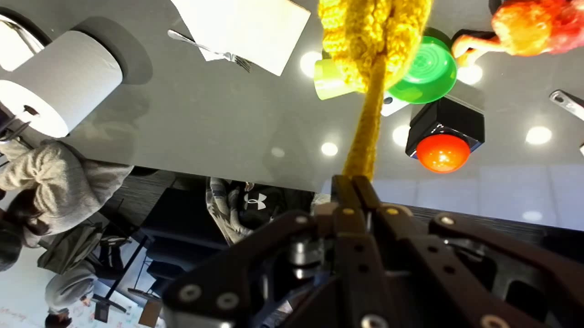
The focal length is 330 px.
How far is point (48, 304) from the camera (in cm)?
408.3
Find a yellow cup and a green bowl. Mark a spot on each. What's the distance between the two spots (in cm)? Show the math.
Yellow cup: at (331, 80), depth: about 60.2 cm
Green bowl: at (428, 73), depth: about 59.7 cm
Offset in the image plane: about 17.3 cm
Depth offset = 60.2 - 59.7 = 0.5 cm
Distance = sqrt(offset in the image plane^2 + depth offset^2) = sqrt(17.3^2 + 0.5^2) = 17.3 cm
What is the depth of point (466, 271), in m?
0.089
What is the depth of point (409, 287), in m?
0.092
